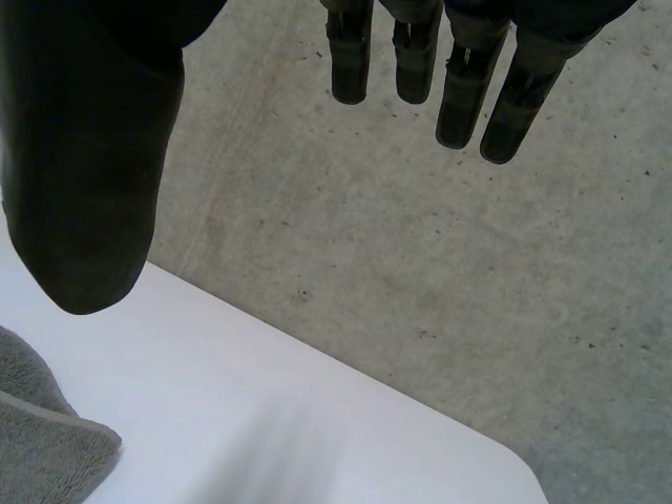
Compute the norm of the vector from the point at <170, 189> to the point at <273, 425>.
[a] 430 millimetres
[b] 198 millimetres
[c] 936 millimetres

a

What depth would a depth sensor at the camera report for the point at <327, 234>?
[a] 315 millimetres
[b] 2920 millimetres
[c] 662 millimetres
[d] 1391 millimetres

c

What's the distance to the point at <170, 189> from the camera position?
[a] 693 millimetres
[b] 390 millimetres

a

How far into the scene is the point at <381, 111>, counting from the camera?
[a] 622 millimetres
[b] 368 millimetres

a

